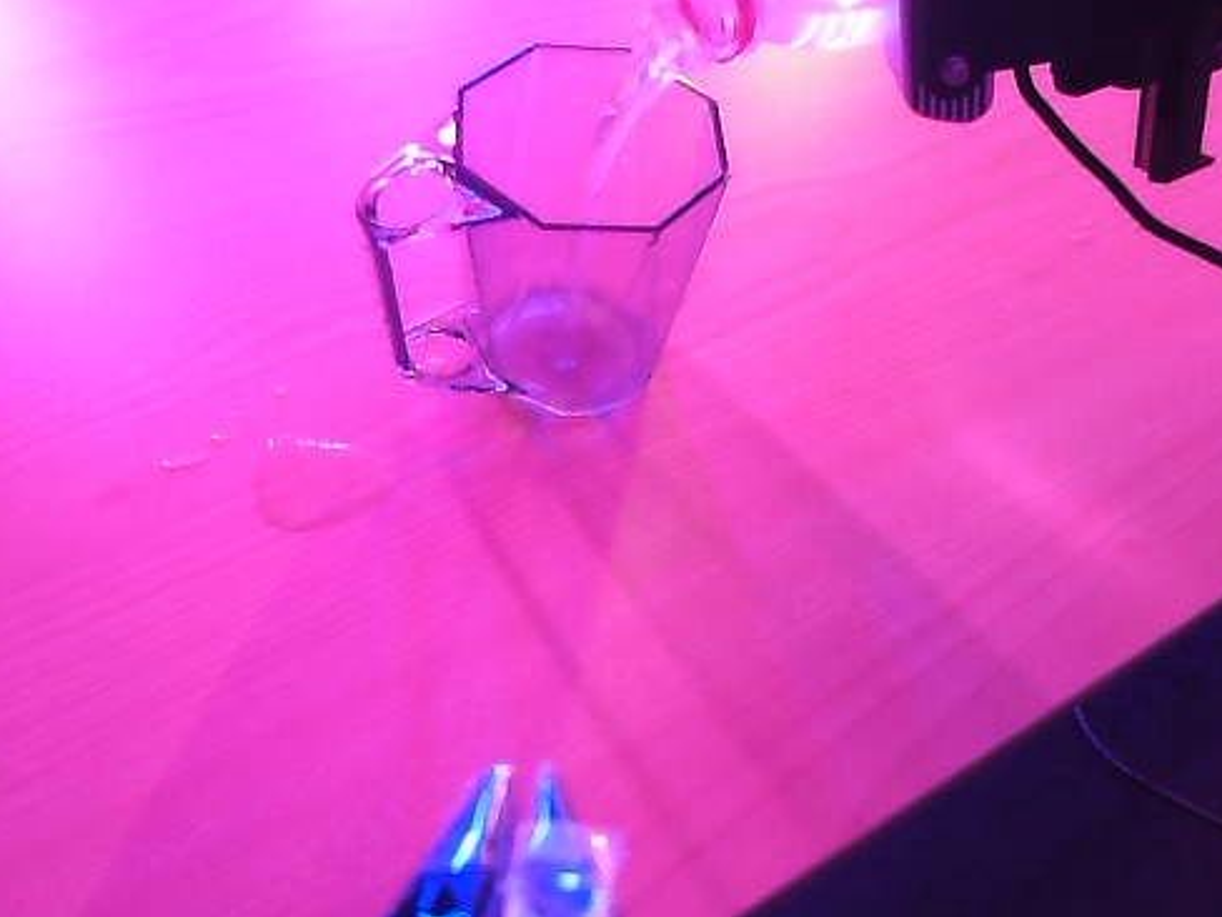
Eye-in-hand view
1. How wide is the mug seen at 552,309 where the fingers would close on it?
9.4 centimeters.
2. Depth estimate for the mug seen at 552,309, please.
33.3 centimeters.
